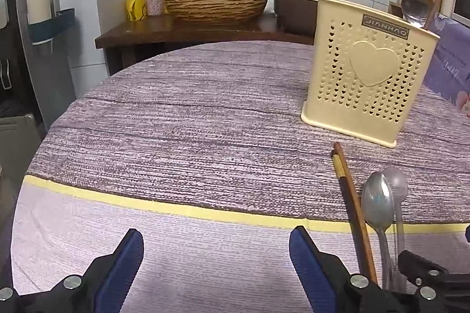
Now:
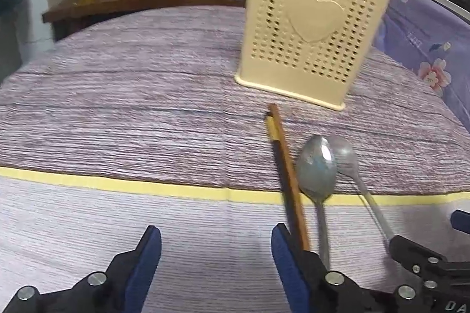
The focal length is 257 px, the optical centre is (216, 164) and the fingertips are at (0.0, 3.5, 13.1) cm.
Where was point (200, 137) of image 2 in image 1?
[277, 172]
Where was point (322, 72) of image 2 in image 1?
[378, 113]
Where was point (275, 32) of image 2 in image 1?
[339, 76]
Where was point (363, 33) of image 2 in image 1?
[414, 78]
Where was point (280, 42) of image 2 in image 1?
[343, 86]
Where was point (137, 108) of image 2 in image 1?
[217, 142]
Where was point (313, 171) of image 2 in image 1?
[375, 204]
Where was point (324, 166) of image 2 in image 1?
[383, 200]
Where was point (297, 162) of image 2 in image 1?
[362, 196]
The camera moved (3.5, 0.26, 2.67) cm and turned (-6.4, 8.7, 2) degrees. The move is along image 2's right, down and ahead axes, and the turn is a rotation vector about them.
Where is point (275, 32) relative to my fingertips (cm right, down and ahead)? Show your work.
Same point in image 1: (339, 76)
Lens distortion: too large to triangulate
Depth by eye ≈ 22.6 cm
Right of the camera ≈ 5.8 cm
Down from the camera ≈ -13.1 cm
Offset = (right, down, depth) − fingertips = (5.8, -13.1, 22.6) − (0.0, 3.5, 13.1) = (5.8, -16.6, 9.5) cm
Would closing now pinch that exact spot? no
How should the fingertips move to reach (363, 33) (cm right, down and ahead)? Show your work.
Same point in image 1: (414, 78)
Lens distortion: too large to triangulate
Depth by eye ≈ 19.6 cm
Right of the camera ≈ 14.2 cm
Down from the camera ≈ -12.7 cm
Offset = (right, down, depth) − fingertips = (14.2, -12.7, 19.6) − (0.0, 3.5, 13.1) = (14.2, -16.2, 6.5) cm
Would closing now pinch that exact spot? no
